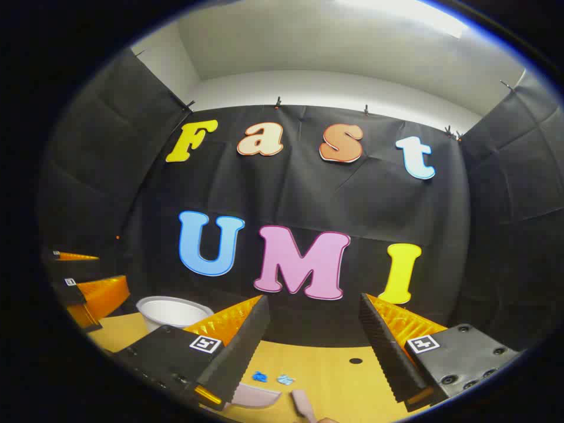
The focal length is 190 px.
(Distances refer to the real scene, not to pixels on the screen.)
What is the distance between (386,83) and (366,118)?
128.7cm

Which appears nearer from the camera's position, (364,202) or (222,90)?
(364,202)

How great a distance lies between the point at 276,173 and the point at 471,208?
1.076m

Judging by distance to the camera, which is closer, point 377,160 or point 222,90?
point 377,160

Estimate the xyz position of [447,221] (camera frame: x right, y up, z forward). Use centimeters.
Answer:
(78.7, -5.1, 64.2)

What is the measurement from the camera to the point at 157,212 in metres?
0.781

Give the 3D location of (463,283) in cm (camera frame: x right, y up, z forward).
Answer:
(88.8, -41.6, 53.7)

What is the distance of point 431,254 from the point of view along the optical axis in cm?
61.4

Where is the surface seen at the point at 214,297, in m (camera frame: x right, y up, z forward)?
(-0.296, -0.399, 0.679)

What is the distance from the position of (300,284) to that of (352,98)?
4.846 feet

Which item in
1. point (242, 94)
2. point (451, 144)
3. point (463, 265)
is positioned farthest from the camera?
point (242, 94)

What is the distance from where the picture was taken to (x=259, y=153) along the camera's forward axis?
845 mm

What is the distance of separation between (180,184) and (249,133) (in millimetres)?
462

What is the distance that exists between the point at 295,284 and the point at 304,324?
0.202 meters

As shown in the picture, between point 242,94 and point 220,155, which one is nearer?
point 220,155

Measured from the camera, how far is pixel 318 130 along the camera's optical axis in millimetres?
893

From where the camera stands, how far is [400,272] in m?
0.614

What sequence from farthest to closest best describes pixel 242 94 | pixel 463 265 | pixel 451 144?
pixel 242 94, pixel 451 144, pixel 463 265

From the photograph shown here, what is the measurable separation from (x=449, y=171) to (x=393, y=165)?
0.409 metres

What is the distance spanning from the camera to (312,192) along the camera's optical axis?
742 mm

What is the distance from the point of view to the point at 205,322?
0.092 m

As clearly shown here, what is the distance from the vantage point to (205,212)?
2.501ft

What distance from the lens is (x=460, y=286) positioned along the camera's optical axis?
541mm
